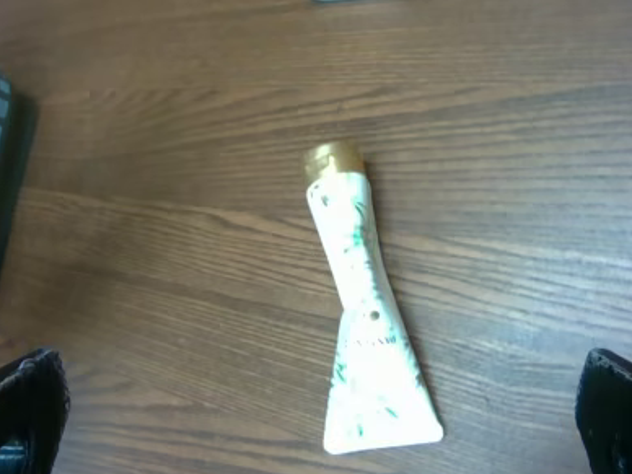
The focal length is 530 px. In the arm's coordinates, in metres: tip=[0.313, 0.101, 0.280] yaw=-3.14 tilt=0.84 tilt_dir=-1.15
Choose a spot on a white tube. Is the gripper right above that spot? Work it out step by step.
White tube: at (380, 406)
Where the gripper would land: (501, 364)
Error right in the image ≈ -0.076 m
Error up in the image ≈ -0.027 m
Image right, in the arm's axes = (cos(yaw), sin(yaw)) = (cos(-3.14), sin(-3.14)) = (-1.000, -0.002)
Image up, in the arm's axes = (-sin(yaw), cos(yaw)) = (0.002, -1.000)
Move = error right * image right + error up * image up = -0.076 * (-1.000, -0.002) + (-0.027) * (0.002, -1.000) = (0.076, 0.027) m
Goal = tip + move = (0.313, 0.101) + (0.076, 0.027) = (0.389, 0.128) m
Length of the move = sqrt(0.076^2 + 0.027^2) = 0.081 m
Lined up (within 0.02 m)? 0.081 >= 0.02, so no
